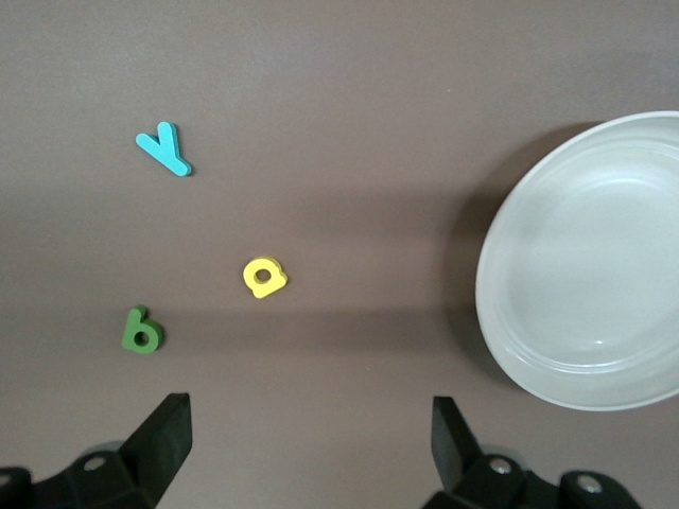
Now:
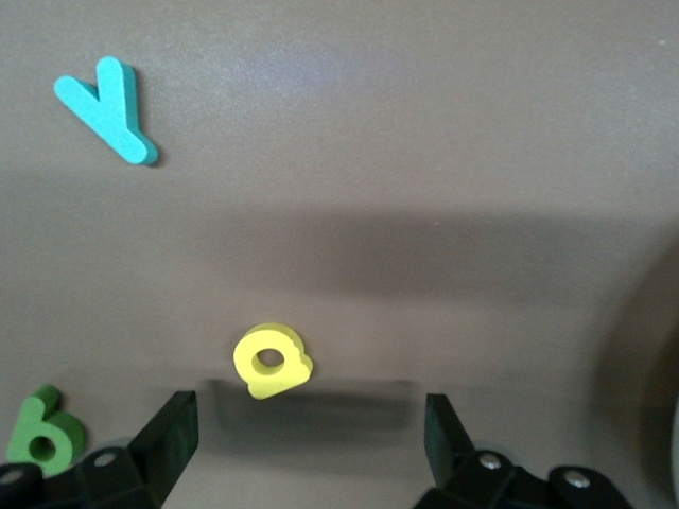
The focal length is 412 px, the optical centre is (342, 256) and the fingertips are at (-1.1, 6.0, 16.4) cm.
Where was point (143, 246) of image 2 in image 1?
[187, 220]
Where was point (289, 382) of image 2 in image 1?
[274, 287]
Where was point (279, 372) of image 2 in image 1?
[269, 282]
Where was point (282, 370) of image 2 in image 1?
[270, 281]
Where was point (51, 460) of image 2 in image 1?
[146, 345]
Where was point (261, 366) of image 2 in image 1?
[258, 279]
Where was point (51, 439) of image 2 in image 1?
[146, 333]
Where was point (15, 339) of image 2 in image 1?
[119, 279]
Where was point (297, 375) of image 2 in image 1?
[279, 283]
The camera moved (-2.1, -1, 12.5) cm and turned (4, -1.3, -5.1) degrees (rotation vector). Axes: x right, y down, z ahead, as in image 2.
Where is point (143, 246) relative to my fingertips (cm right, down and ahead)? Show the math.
In image 1: (187, 220)
Lens distortion: small
Corrected for the turn = (187, 220) rotated by (-4, 1.3, 5.1) degrees = (201, 236)
Parallax in x = 201 - 143 = 58 px
Pixels from centre = 201 - 342 = -141 px
Depth = (focal length · move right - pixels from centre · move ahead) / parallax = (412 · (-2.1) - (-141) · 12.5) / 58 = (-865.2 - (-1762.5)) / 58 = 897.3 / 58 = 15.5 cm
Right of the camera = (x - centre x) · depth / focal length = (143 - 342) · 15.5 / 412 = -7.5 cm
Down from the camera = (y - centre y) · depth / focal length = (246 - 256) · 15.5 / 412 = -0.4 cm
Offset = (right, down, depth) - fingertips = (-7.5, -0.4, 15.5) - (-1.1, 6.0, 16.4) = (-6.4, -6.4, -0.9) cm
Would the fingertips close on that exact spot? no
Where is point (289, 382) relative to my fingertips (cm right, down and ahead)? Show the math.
In image 1: (274, 287)
Lens distortion: small
Corrected for the turn = (274, 287) rotated by (-4, 1.3, 5.1) degrees = (279, 310)
Parallax in y = 310 - 382 = -72 px
Pixels from centre = 310 - 256 = 54 px
Depth = (focal length · move down - pixels from centre · move ahead) / parallax = (412 · (-1) - 54 · 12.5) / (-72) = (-412 - 675) / (-72) = -1087 / (-72) = 15.1 cm
Right of the camera = (x - centre x) · depth / focal length = (289 - 342) · 15.1 / 412 = -1.9 cm
Down from the camera = (y - centre y) · depth / focal length = (382 - 256) · 15.1 / 412 = 4.6 cm
Offset = (right, down, depth) - fingertips = (-1.9, 4.6, 15.1) - (-1.1, 6.0, 16.4) = (-0.8, -1.4, -1.3) cm
Would the fingertips close on that exact spot? maybe
